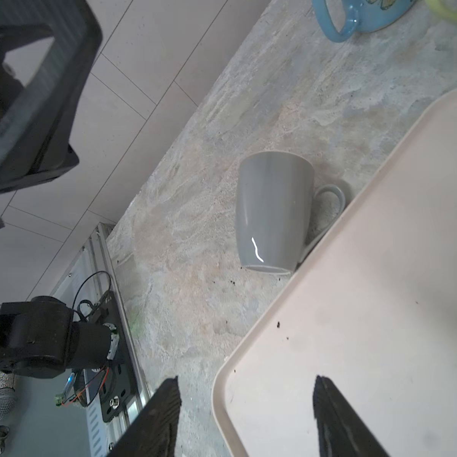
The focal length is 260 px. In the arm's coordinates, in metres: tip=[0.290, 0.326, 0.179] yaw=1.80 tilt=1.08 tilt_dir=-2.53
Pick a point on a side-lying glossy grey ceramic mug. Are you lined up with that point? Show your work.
Side-lying glossy grey ceramic mug: pixel (275, 195)
Spot straight below the gripper: (353, 391)
Gap right in the image ≈ -0.023 m
Gap up in the image ≈ 0.151 m
Image right, in the arm's axes = (cos(yaw), sin(yaw)) = (cos(1.80), sin(1.80)) = (-0.227, 0.974)
Image up, in the arm's axes = (-sin(yaw), cos(yaw)) = (-0.974, -0.227)
Move = gap right × image right + gap up × image up = -0.023 × (-0.227, 0.974) + 0.151 × (-0.974, -0.227) = (-0.142, -0.057) m
Target = tip + move = (0.290, 0.326) + (-0.142, -0.057) = (0.148, 0.269) m
Length of the move = √((-0.142)² + (-0.057)²) = 0.153 m
Lined up (within 0.02 m)? 0.153 ≥ 0.02, so no
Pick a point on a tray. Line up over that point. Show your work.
Tray: pixel (453, 305)
Spot straight below the gripper: (353, 391)
Gap right in the image ≈ 0.083 m
Gap up in the image ≈ 0.052 m
Image right, in the arm's axes = (cos(yaw), sin(yaw)) = (cos(1.80), sin(1.80)) = (-0.227, 0.974)
Image up, in the arm's axes = (-sin(yaw), cos(yaw)) = (-0.974, -0.227)
Move = gap right × image right + gap up × image up = 0.083 × (-0.227, 0.974) + 0.052 × (-0.974, -0.227) = (-0.069, 0.069) m
Target = tip + move = (0.290, 0.326) + (-0.069, 0.069) = (0.221, 0.395) m
Length of the move = √((-0.069)² + 0.069²) = 0.098 m
Already lined up (within 0.02 m)? 0.098 ≥ 0.02, so no
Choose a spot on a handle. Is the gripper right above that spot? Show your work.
Handle: pixel (328, 187)
Spot straight below the gripper: (353, 391)
Gap right in the image ≈ 0.013 m (as if seen from straight overhead; perspective puts the point's pixel left of the landing spot)
Gap up in the image ≈ 0.186 m
Image right, in the arm's axes = (cos(yaw), sin(yaw)) = (cos(1.80), sin(1.80)) = (-0.227, 0.974)
Image up, in the arm's axes = (-sin(yaw), cos(yaw)) = (-0.974, -0.227)
Move = gap right × image right + gap up × image up = 0.013 × (-0.227, 0.974) + 0.186 × (-0.974, -0.227) = (-0.184, -0.030) m
Target = tip + move = (0.290, 0.326) + (-0.184, -0.030) = (0.106, 0.296) m
Length of the move = √((-0.184)² + (-0.030)²) = 0.186 m
Lined up (within 0.02 m)? 0.186 ≥ 0.02, so no
